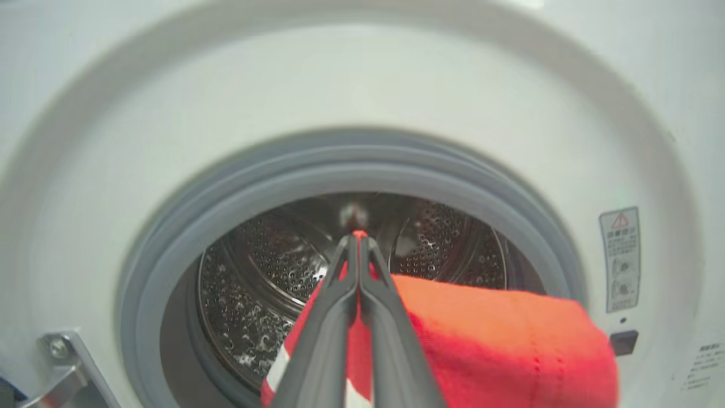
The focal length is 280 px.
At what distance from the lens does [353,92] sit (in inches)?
4.59

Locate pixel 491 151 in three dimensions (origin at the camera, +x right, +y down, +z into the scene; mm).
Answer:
(62, -23, 128)

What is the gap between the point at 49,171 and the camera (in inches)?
4.61

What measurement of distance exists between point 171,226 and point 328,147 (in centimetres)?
8.3

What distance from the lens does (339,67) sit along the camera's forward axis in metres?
0.114

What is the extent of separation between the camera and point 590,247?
0.485ft

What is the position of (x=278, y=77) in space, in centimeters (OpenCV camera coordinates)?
(-3.3, -5.2, 11.4)

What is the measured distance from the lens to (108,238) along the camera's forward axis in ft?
0.431

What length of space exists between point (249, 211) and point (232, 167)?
0.070 ft

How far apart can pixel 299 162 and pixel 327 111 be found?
2.6 centimetres

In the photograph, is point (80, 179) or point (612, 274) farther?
point (612, 274)

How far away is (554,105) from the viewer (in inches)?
4.74

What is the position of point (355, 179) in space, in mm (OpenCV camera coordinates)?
(-2, -10, 127)

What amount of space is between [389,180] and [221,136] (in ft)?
0.250

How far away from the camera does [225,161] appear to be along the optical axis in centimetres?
12.2

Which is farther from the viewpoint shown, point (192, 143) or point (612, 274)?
point (612, 274)

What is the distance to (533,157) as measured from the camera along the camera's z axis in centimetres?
13.0

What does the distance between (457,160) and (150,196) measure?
0.470ft

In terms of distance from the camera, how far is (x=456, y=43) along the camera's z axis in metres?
0.110

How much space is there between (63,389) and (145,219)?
0.136 metres
